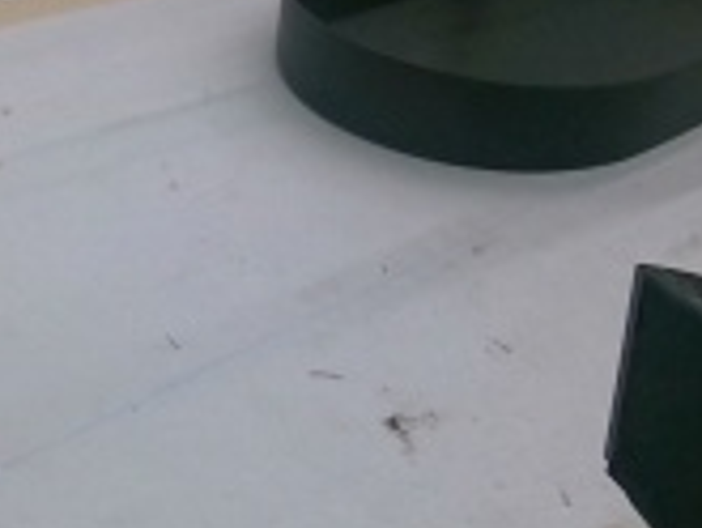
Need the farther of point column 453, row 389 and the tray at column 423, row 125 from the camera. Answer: The tray at column 423, row 125
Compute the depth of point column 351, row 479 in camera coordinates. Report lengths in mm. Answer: 200 millimetres
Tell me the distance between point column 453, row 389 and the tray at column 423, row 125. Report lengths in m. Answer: 0.107 metres
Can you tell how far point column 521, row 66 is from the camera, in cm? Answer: 37.7 centimetres
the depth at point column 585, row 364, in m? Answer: 0.240 metres
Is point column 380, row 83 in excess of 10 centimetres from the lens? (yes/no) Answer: Yes
